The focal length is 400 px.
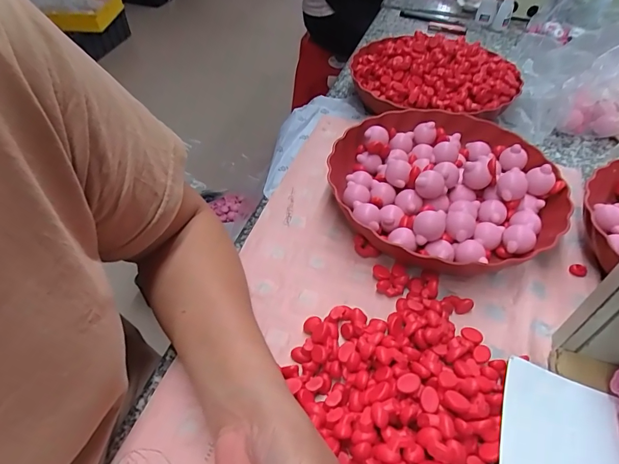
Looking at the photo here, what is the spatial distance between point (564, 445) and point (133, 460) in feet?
0.980

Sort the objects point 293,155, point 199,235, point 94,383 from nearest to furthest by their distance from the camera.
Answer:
point 94,383 < point 199,235 < point 293,155

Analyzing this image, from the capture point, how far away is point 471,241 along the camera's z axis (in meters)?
0.388

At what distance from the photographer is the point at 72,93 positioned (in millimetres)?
205

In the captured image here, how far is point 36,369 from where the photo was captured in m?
0.201

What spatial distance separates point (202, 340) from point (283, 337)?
82 millimetres

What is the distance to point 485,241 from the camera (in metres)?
0.402

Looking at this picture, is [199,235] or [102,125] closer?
[102,125]

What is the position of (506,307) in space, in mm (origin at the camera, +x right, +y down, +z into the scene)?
(182, 69, 370)

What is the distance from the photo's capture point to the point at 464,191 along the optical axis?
1.441 ft

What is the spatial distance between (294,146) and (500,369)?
360 mm

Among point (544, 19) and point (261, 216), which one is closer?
point (261, 216)

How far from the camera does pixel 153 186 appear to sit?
0.941 ft

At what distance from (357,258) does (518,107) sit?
326 millimetres

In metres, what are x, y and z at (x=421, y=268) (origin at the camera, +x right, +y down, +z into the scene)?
(0.107, 0.035, 0.381)

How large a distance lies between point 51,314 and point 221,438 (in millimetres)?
119

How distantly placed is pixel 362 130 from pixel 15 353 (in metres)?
0.389

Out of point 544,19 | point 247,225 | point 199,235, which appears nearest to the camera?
point 199,235

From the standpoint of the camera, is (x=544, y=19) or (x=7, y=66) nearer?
(x=7, y=66)

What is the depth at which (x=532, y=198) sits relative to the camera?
16.52 inches

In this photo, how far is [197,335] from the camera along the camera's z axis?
29.5cm

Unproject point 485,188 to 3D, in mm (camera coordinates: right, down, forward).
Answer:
(194, -48, 442)

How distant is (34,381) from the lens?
0.201 metres
